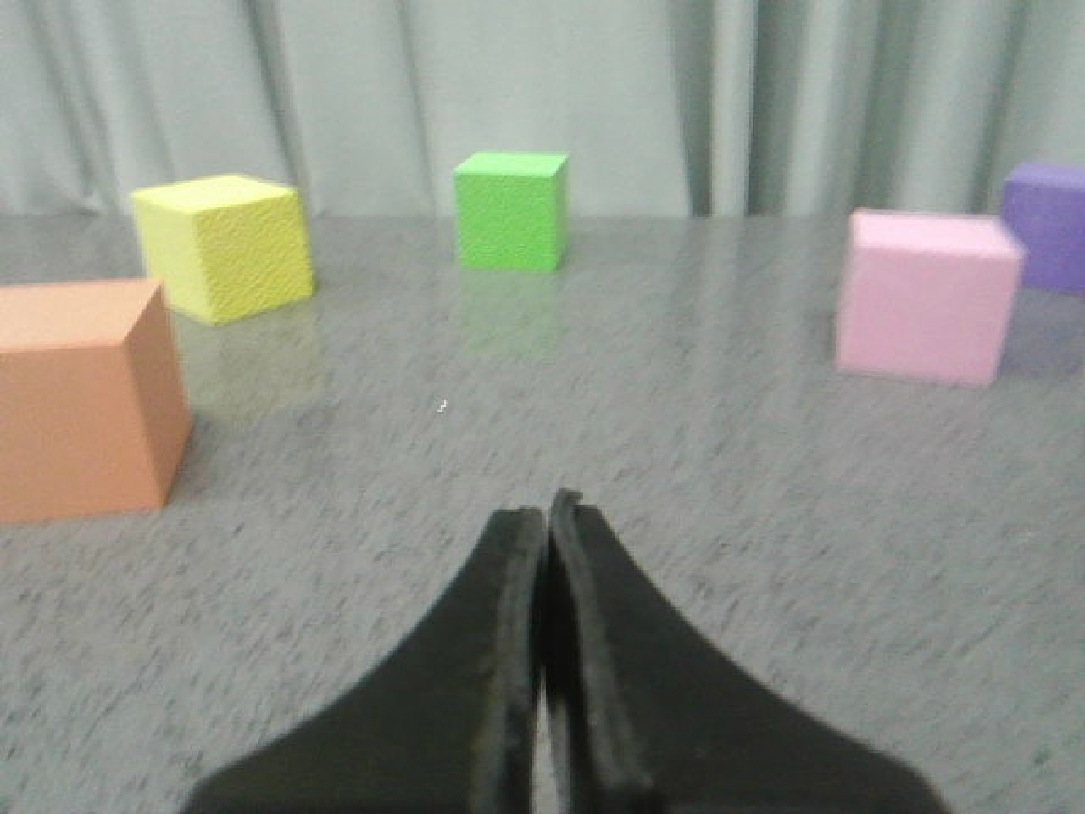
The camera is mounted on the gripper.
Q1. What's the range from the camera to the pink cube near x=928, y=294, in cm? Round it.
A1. 35 centimeters

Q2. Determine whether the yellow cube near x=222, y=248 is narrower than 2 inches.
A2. no

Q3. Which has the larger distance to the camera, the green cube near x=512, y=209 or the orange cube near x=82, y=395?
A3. the green cube

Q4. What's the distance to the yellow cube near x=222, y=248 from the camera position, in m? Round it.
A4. 0.42 meters

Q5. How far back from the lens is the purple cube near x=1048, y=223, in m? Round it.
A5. 0.47 meters

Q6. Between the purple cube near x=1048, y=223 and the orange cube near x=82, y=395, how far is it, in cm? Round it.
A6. 48 centimeters

